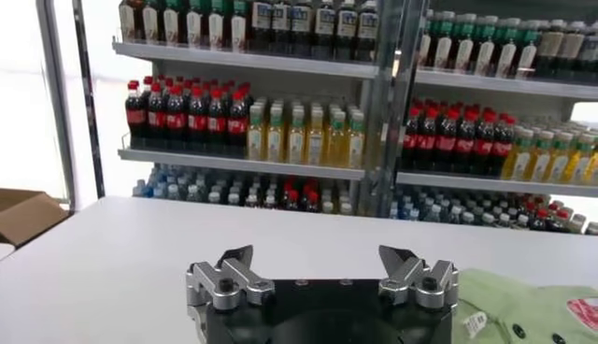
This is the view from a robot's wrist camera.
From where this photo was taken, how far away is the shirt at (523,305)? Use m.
0.412

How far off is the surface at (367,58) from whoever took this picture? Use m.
1.067

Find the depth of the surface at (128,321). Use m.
0.332

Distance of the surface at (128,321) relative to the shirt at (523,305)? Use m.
0.498

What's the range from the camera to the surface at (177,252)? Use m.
0.453

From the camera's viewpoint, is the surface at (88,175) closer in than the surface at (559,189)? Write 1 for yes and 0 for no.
0

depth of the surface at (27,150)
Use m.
1.810

